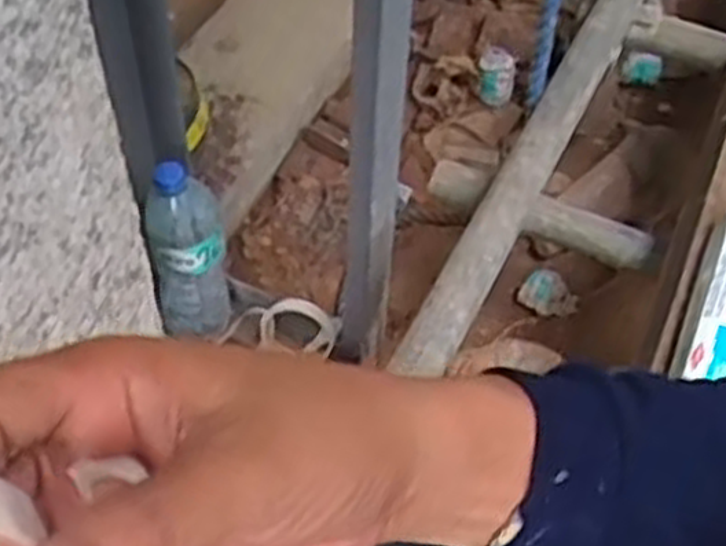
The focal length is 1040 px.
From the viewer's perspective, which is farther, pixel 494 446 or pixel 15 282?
pixel 15 282

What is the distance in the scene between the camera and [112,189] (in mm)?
884

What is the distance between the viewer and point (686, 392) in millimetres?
383

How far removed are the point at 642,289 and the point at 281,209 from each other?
50.8 centimetres

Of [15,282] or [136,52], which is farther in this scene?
[136,52]

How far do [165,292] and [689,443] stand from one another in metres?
0.85

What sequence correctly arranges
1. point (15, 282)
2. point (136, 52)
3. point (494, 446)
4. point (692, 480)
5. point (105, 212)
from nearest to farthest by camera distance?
point (494, 446) < point (692, 480) < point (15, 282) < point (105, 212) < point (136, 52)

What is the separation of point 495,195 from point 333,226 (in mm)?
425

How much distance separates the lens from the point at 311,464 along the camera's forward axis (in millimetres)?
266

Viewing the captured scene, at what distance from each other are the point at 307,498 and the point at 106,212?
26.18 inches

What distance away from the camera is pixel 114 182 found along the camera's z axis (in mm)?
885

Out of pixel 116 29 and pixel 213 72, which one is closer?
pixel 116 29

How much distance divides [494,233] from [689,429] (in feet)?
2.13

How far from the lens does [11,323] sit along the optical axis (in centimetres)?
81.3

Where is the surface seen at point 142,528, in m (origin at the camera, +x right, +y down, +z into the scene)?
(-0.048, 0.056, 0.231)

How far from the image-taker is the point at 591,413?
0.35 m

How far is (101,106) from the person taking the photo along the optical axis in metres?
0.81

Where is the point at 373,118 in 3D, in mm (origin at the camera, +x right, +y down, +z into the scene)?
(9, -134, 903)

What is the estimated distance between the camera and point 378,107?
89.1 cm

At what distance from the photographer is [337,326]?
1.21 meters

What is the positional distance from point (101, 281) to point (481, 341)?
592mm

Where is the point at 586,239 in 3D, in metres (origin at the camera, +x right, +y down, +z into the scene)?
(0.249, -0.037, 1.160)

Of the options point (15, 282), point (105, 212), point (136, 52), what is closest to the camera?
point (15, 282)
